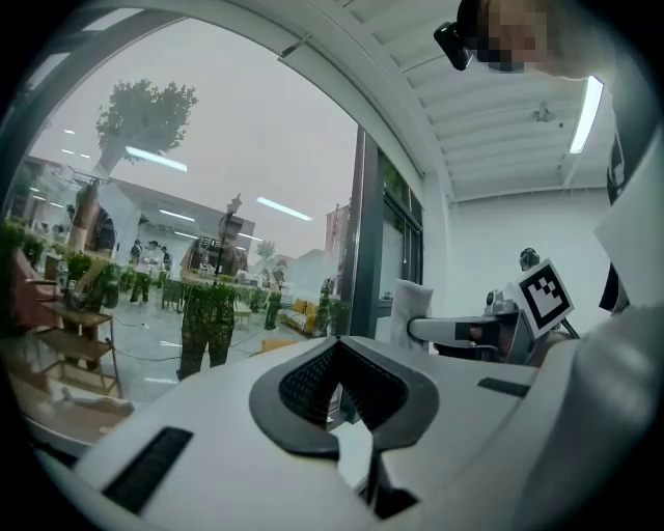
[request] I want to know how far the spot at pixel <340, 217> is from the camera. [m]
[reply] It's roughly 0.915 m from the lens.
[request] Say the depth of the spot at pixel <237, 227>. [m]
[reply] Close to 0.542 m.
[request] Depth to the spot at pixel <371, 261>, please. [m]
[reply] Approximately 0.810 m.
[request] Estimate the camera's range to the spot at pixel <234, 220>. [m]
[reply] Close to 0.536 m.
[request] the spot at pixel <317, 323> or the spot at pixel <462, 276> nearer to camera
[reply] Going with the spot at pixel <317, 323>.
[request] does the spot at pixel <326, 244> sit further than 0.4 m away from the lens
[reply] Yes
